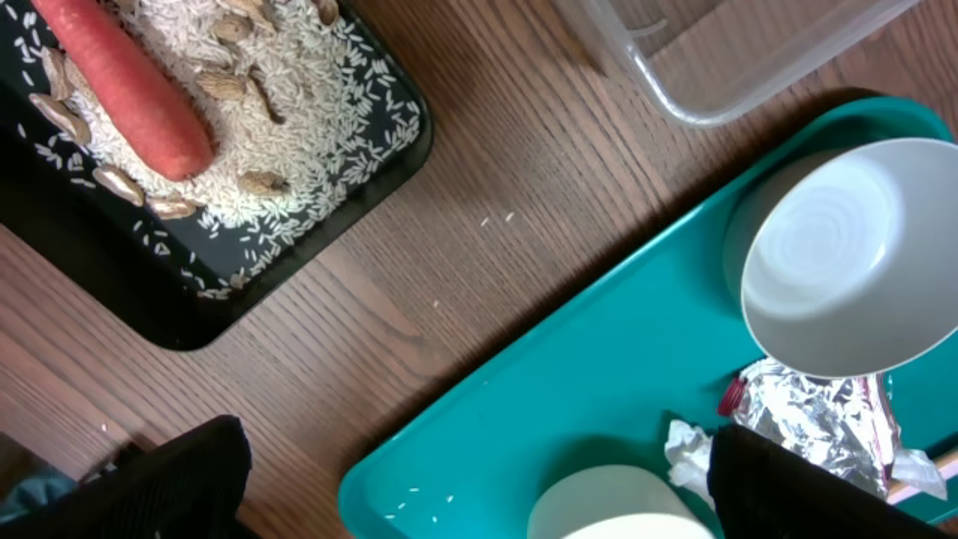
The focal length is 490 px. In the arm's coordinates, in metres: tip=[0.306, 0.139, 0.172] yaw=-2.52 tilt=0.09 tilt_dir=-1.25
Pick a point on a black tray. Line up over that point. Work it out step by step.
Black tray: at (68, 217)
Going straight down, the gripper lands at: (471, 211)
Error right in the image ≈ -0.203 m
Error up in the image ≈ 0.002 m
Image right, in the arm's axes = (cos(yaw), sin(yaw)) = (cos(-2.52), sin(-2.52)) = (-0.813, -0.582)
Image up, in the arm's axes = (-sin(yaw), cos(yaw)) = (0.582, -0.813)
Move = error right × image right + error up × image up = -0.203 × (-0.813, -0.582) + 0.002 × (0.582, -0.813) = (0.166, 0.117) m
New position = tip + move = (0.306, 0.139) + (0.166, 0.117) = (0.472, 0.256) m
Distance to move = √(0.166² + 0.117²) = 0.203 m
Lined up already (within 0.02 m)? 0.203 ≥ 0.02, so no
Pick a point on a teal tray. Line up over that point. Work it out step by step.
Teal tray: at (623, 366)
Going straight down, the gripper lands at: (471, 211)
Error right in the image ≈ 0.092 m
Error up in the image ≈ -0.095 m
Image right, in the arm's axes = (cos(yaw), sin(yaw)) = (cos(-2.52), sin(-2.52)) = (-0.813, -0.582)
Image up, in the arm's axes = (-sin(yaw), cos(yaw)) = (0.582, -0.813)
Move = error right × image right + error up × image up = 0.092 × (-0.813, -0.582) + (-0.095) × (0.582, -0.813) = (-0.130, 0.024) m
New position = tip + move = (0.306, 0.139) + (-0.130, 0.024) = (0.176, 0.163) m
Distance to move = √((-0.130)² + 0.024²) = 0.132 m
Lined up already (within 0.02 m)? 0.132 ≥ 0.02, so no
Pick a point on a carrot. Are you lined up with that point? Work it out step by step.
Carrot: at (144, 104)
Going straight down, the gripper lands at: (471, 211)
Error right in the image ≈ -0.143 m
Error up in the image ≈ 0.057 m
Image right, in the arm's axes = (cos(yaw), sin(yaw)) = (cos(-2.52), sin(-2.52)) = (-0.813, -0.582)
Image up, in the arm's axes = (-sin(yaw), cos(yaw)) = (0.582, -0.813)
Move = error right × image right + error up × image up = -0.143 × (-0.813, -0.582) + 0.057 × (0.582, -0.813) = (0.149, 0.037) m
New position = tip + move = (0.306, 0.139) + (0.149, 0.037) = (0.455, 0.176) m
Distance to move = √(0.149² + 0.037²) = 0.154 m
Lined up (within 0.02 m)? 0.154 ≥ 0.02, so no
